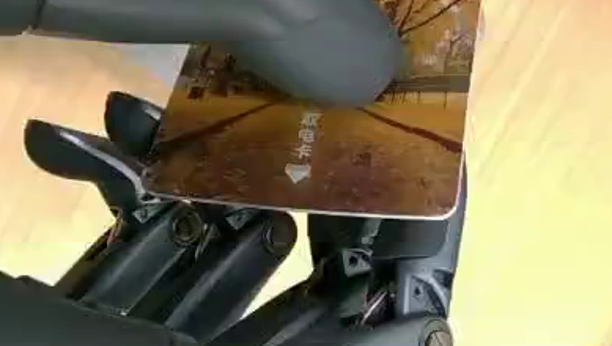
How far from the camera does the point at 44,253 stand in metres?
0.229

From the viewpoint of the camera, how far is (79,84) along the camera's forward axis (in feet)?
0.708

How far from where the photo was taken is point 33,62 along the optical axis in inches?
8.22

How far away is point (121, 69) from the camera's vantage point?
0.715 ft

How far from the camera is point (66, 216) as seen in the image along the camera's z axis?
0.227 m

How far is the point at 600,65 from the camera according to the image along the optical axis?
0.290 meters

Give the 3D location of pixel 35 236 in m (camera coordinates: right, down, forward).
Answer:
(-0.084, 0.020, 0.226)

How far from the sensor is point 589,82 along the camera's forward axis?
291 mm

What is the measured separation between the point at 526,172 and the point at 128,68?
0.568 ft

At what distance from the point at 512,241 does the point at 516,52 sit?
9.0 centimetres

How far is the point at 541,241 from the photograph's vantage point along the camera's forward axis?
1.033ft

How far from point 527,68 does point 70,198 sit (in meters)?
0.181

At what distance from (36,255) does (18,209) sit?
0.055ft

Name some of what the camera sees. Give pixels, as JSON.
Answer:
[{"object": "glossy rectangular card", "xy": [373, 148]}]

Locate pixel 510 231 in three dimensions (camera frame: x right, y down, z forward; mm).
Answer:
(94, 27, 305)
